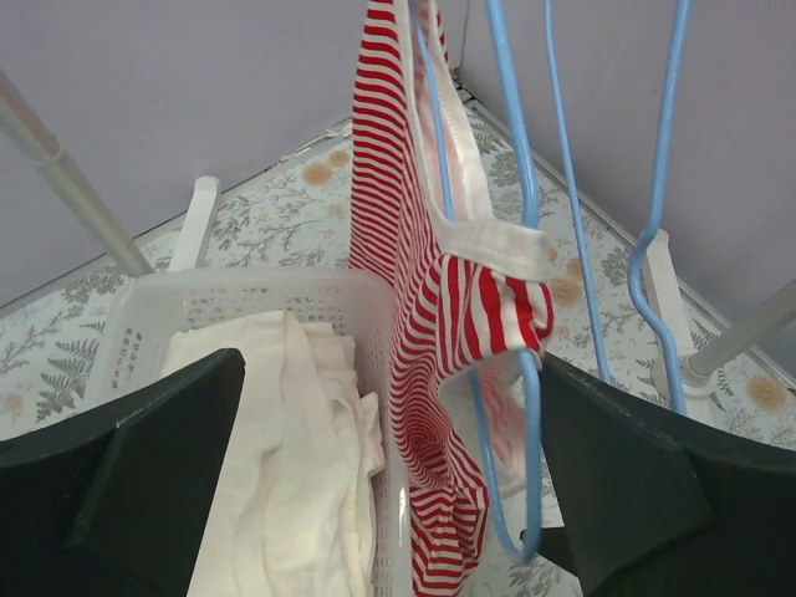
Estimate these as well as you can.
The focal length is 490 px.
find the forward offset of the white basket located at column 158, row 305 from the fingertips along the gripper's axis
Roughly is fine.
It's 22cm.
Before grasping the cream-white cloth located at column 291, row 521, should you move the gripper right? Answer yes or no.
no
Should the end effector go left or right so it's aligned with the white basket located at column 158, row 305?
Going by the photo, left.
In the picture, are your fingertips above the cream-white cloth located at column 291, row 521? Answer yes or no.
Yes.
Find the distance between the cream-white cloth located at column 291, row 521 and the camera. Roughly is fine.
The camera is 41cm from the cream-white cloth located at column 291, row 521.
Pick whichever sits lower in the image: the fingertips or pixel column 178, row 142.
In the image, the fingertips appear lower than pixel column 178, row 142.
